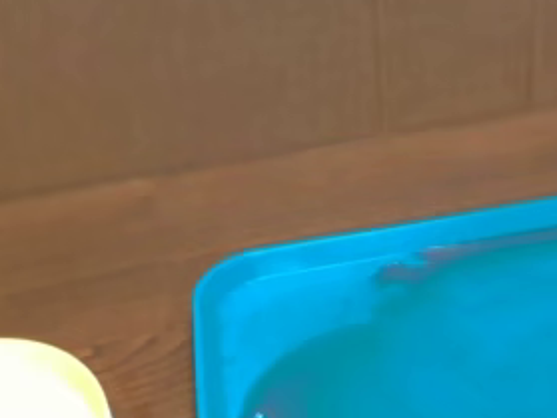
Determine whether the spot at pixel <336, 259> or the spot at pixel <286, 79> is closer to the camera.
spot at pixel <336, 259>
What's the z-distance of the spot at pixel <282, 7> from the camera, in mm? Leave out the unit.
580
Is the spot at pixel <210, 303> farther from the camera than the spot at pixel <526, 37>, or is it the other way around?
spot at pixel <526, 37>
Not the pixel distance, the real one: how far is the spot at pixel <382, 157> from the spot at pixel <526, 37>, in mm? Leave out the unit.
178
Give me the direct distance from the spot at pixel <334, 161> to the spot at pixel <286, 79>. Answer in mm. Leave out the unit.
88
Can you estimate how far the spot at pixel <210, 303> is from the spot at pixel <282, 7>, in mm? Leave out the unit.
296
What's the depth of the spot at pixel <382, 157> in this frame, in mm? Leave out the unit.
591
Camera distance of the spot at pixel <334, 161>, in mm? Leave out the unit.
596
